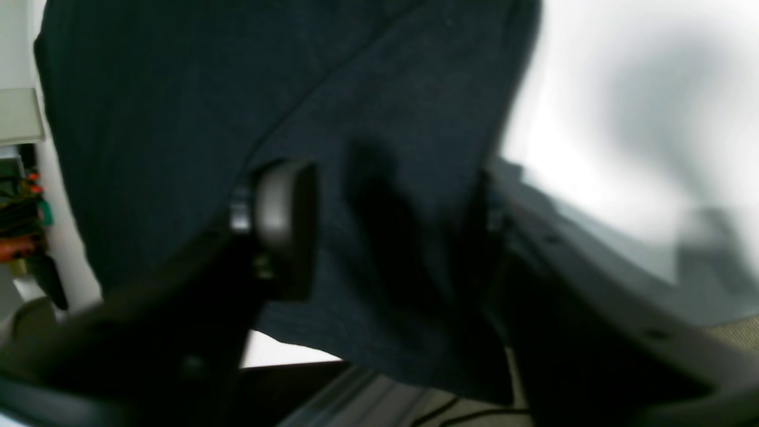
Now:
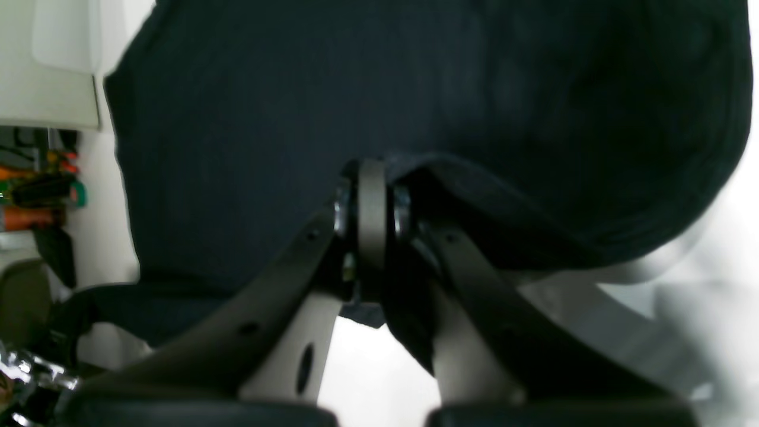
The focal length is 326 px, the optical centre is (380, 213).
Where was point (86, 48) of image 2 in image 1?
out of view
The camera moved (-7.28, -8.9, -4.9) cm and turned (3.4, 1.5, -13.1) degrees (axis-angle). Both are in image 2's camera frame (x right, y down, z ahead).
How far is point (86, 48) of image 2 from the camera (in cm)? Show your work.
Match in image 1: out of view, so can't triangulate
Depth ≈ 56.9 cm
